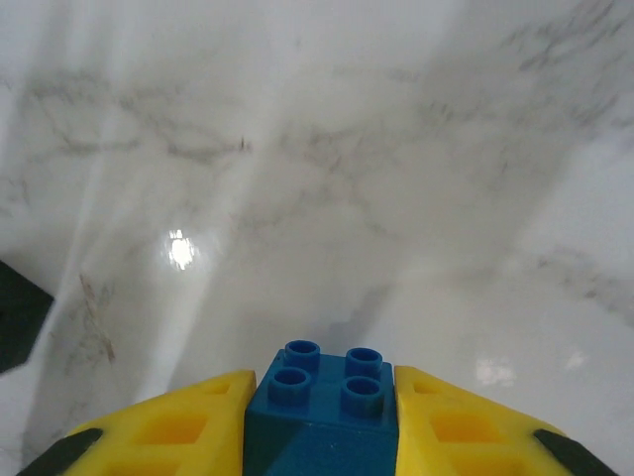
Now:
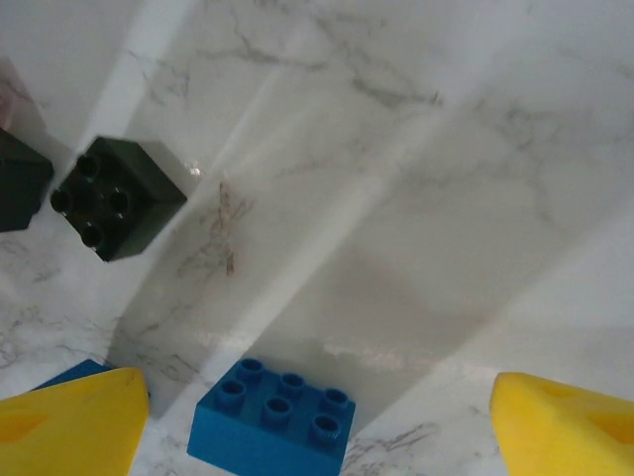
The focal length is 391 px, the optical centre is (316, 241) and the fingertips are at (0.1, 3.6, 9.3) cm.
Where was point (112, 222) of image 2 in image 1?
out of view
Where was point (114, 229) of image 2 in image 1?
out of view
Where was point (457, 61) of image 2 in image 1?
[251, 106]
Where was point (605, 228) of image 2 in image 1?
[433, 224]
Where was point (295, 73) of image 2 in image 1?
[116, 155]
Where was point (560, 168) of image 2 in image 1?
[373, 178]
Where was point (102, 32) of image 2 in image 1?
out of view
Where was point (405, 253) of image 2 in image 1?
[263, 297]
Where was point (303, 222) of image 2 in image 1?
[163, 292]
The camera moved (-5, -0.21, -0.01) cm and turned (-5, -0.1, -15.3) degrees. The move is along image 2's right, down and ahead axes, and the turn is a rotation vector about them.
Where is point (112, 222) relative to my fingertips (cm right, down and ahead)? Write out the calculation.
In image 1: out of view, so can't triangulate
Estimated depth ≈ 13.0 cm
Right of the camera = (x - centre x) × depth / focal length = (112 - 316) × 13.0 / 391 = -6.8 cm
Down from the camera = (y - centre y) × depth / focal length = (222 - 241) × 13.0 / 391 = -0.6 cm
From the fingertips = (right, down, depth) - fingertips = (-6.8, -0.6, 13.0) - (0.1, 3.6, 9.3) = (-6.9, -4.2, 3.7) cm
Between the fingers? no
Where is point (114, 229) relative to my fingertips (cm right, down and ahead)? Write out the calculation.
In image 1: out of view, so can't triangulate
Estimated depth ≈ 13.0 cm
Right of the camera = (x - centre x) × depth / focal length = (114 - 316) × 13.0 / 391 = -6.7 cm
Down from the camera = (y - centre y) × depth / focal length = (229 - 241) × 13.0 / 391 = -0.4 cm
From the fingertips = (right, down, depth) - fingertips = (-6.7, -0.4, 13.0) - (0.1, 3.6, 9.3) = (-6.8, -4.0, 3.7) cm
Between the fingers? no
